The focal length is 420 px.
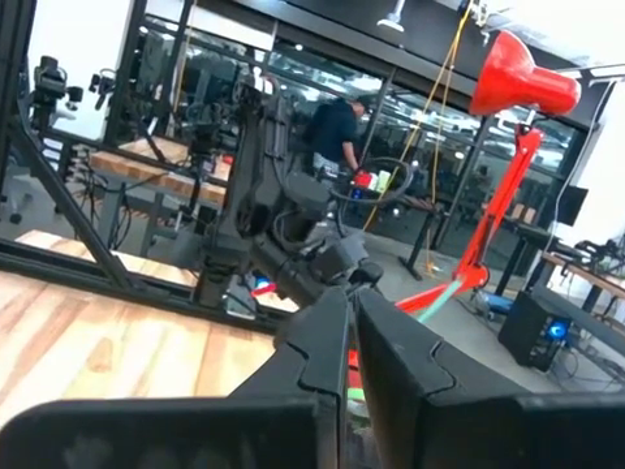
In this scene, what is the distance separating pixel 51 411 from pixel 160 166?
182.0 cm

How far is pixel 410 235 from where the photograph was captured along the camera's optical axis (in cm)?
497.0

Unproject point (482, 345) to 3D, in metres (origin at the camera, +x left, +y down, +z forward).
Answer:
(-1.314, 0.859, 3.245)

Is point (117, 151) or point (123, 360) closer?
point (123, 360)

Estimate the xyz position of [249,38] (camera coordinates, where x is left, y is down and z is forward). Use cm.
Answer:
(65.4, -204.1, 440.6)

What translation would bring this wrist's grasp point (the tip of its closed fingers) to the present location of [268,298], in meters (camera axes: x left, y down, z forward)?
(0.096, 0.106, 0.712)

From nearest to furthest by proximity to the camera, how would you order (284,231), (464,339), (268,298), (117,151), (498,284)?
(284,231) < (268,298) < (117,151) < (464,339) < (498,284)

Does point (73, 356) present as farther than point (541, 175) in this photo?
No

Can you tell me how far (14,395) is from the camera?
44.8 cm

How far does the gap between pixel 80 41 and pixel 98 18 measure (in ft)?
0.729

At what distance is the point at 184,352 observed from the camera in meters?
0.617

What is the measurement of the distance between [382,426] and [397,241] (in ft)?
16.379

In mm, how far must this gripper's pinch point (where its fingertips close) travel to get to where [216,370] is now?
543

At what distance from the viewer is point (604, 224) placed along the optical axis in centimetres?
402.3

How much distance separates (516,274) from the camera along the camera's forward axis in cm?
437.1

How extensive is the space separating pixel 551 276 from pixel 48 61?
12.037 feet

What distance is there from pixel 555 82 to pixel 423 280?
157.62 inches

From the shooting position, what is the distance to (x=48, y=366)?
50.2cm

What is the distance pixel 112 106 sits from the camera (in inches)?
72.38

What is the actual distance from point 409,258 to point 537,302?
1864 millimetres

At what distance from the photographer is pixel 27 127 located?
0.630m

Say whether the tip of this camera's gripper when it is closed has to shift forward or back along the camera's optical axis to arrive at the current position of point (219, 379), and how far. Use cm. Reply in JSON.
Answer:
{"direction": "forward", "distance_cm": 47.5}

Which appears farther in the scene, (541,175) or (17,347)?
(541,175)

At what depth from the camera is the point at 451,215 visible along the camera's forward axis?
479.3cm

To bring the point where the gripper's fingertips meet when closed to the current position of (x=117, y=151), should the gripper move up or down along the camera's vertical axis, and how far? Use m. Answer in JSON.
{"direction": "up", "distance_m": 0.356}

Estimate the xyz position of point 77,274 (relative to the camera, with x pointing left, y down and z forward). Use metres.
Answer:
(0.380, 0.064, 0.692)

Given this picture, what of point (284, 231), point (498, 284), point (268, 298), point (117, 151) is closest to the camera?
point (284, 231)
